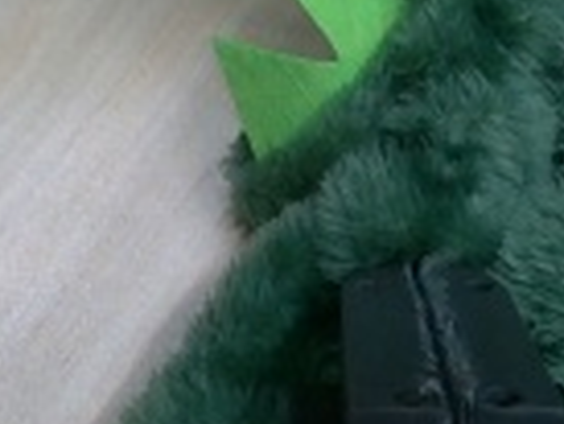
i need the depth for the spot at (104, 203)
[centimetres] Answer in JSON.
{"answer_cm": 12.2}

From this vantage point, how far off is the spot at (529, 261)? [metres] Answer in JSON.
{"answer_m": 0.091}

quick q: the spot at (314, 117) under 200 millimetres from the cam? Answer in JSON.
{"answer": true}

